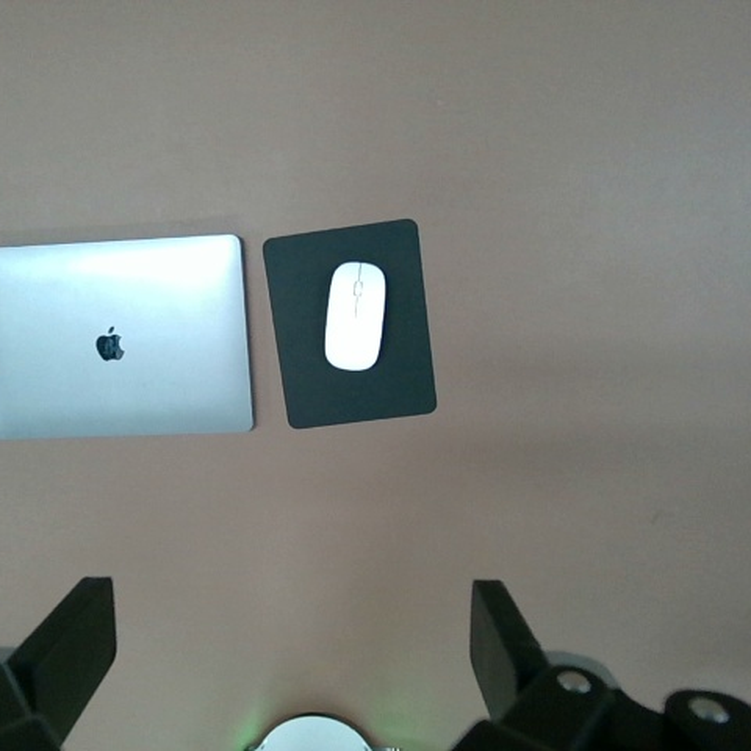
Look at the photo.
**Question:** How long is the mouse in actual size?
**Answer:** 11.2 cm.

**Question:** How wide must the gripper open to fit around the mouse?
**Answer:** It's about 5.8 cm across.

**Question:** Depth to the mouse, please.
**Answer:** That's 62.7 cm.

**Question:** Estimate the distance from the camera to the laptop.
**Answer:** 65.6 cm or so.

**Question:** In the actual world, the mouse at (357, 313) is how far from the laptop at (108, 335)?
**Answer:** I'd say 27.0 cm.

